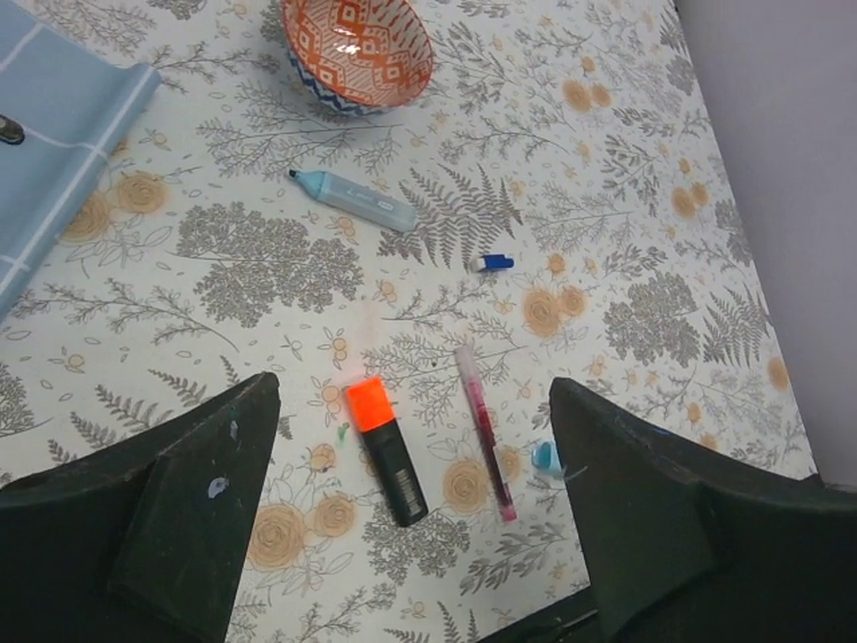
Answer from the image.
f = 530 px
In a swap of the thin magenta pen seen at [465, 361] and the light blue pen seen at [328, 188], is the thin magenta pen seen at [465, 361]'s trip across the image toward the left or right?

Left.

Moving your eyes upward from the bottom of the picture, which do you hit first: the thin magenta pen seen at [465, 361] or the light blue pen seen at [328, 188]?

The thin magenta pen.

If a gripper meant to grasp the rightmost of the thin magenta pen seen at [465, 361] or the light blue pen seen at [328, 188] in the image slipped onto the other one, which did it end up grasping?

The light blue pen.

